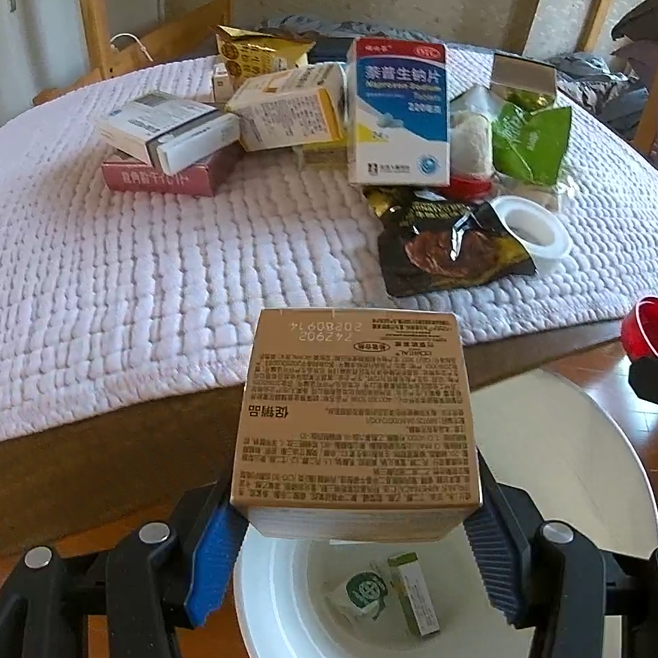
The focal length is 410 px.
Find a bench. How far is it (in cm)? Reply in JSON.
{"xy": [40, 468], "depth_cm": 12.4}
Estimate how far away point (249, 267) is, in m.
0.179
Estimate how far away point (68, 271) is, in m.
0.170
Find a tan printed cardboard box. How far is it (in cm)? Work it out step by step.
Position in the image: (357, 413)
Opposite edges: (239, 419), (473, 429)
Size in pixels = √((473 − 239)² + (429 − 419)²) = 234 px
Real size ≈ 5.4 cm
Distance from the camera = focal length × real size / size in pixels = 410 × 5.4 / 234 = 9.5 cm
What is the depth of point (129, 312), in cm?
16.1
